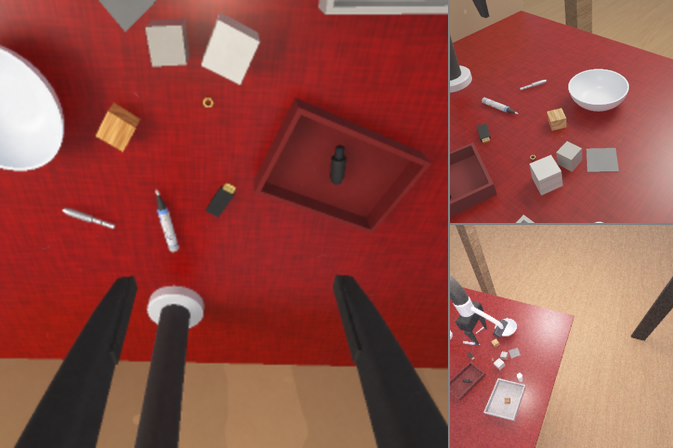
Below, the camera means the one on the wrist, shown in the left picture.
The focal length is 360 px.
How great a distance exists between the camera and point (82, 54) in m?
0.368

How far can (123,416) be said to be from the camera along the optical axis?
0.616 m

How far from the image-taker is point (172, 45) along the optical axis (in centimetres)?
33.1

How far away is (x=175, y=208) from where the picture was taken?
1.561 feet

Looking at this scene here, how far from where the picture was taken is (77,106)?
398 mm

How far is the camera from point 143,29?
1.157 ft

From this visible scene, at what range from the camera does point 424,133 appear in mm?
405
